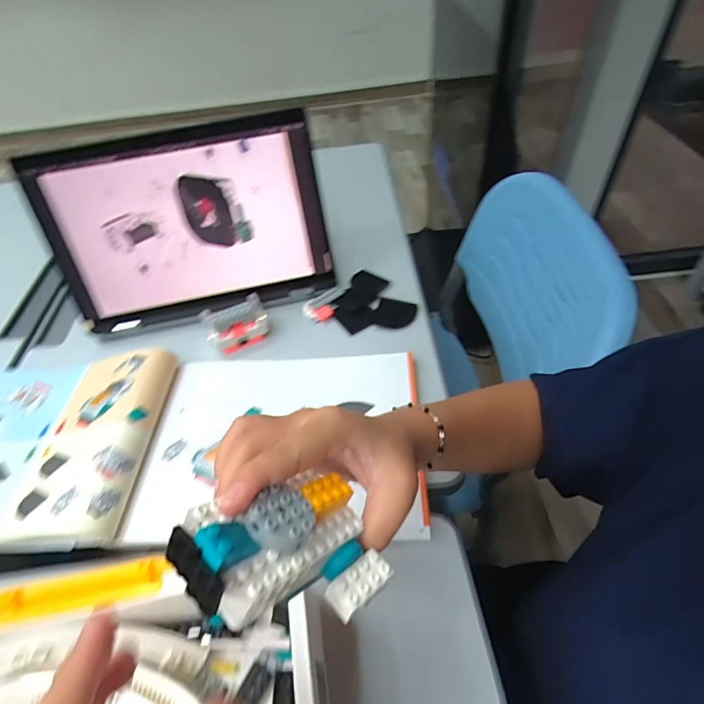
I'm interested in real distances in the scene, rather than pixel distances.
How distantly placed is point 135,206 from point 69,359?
0.645 ft

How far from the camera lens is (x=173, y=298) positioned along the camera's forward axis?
0.514 meters

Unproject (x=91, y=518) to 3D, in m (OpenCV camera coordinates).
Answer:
(-0.210, 0.134, 0.342)

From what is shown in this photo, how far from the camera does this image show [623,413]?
278mm

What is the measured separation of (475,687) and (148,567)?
0.231 m

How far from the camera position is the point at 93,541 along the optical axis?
352mm

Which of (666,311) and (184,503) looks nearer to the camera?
(184,503)

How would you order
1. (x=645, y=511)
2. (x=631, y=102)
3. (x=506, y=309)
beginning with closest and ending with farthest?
(x=645, y=511), (x=506, y=309), (x=631, y=102)

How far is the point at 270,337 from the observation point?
50.0 cm

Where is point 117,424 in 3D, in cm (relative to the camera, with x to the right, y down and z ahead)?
(-21.7, 6.7, 39.3)

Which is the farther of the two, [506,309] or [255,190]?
[506,309]

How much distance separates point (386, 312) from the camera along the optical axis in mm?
513

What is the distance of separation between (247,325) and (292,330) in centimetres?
5.3

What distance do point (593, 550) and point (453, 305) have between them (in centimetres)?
64.7

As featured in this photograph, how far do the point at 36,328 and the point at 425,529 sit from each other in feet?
1.756

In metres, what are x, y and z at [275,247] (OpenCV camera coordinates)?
(-0.091, -0.124, 0.504)

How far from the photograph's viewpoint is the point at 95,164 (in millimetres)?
442

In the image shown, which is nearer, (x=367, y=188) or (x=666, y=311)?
(x=367, y=188)

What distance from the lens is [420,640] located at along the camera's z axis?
0.298 m

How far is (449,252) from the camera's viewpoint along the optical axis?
135.9 centimetres

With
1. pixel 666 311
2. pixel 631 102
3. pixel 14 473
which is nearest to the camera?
pixel 14 473

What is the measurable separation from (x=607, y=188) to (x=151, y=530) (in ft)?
4.972

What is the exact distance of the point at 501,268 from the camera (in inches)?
26.80
